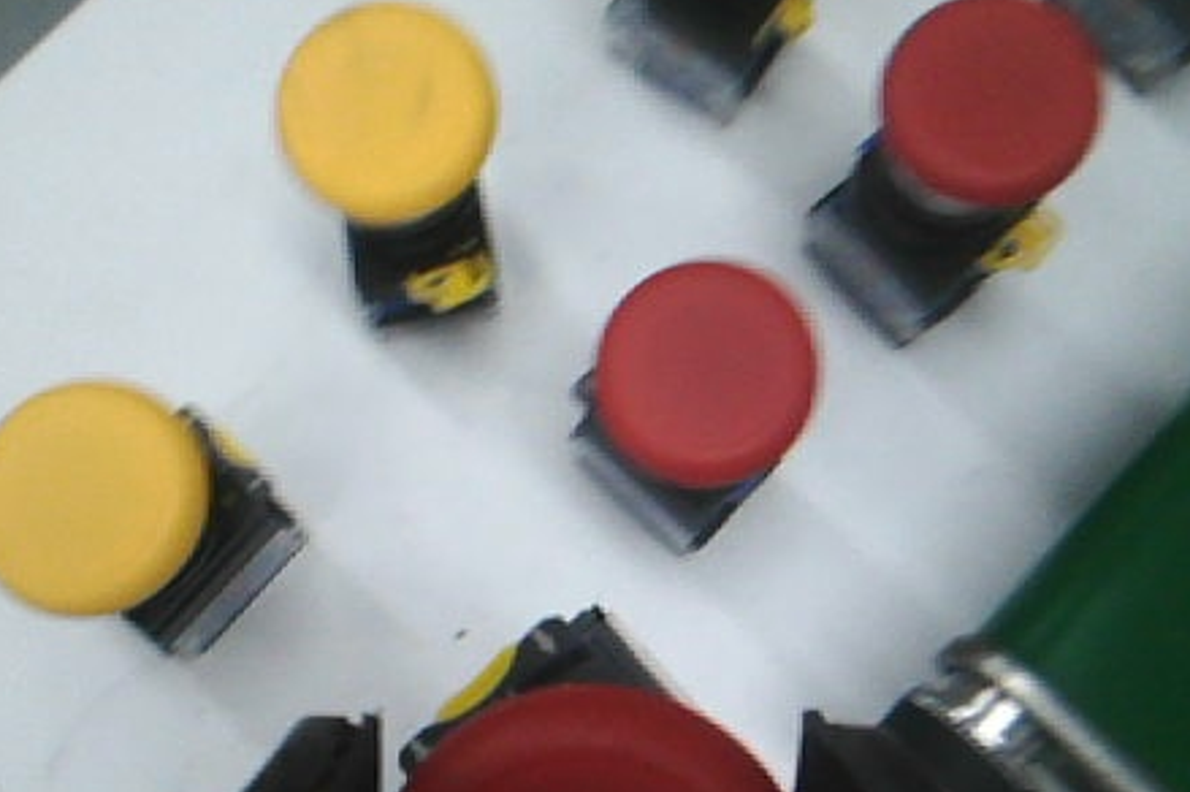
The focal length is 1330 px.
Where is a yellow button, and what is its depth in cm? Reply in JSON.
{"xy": [93, 478], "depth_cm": 21.4}
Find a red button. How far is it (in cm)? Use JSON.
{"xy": [708, 364], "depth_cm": 21.9}
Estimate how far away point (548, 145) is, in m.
0.303
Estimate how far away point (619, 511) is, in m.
0.290
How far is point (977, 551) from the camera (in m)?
0.289
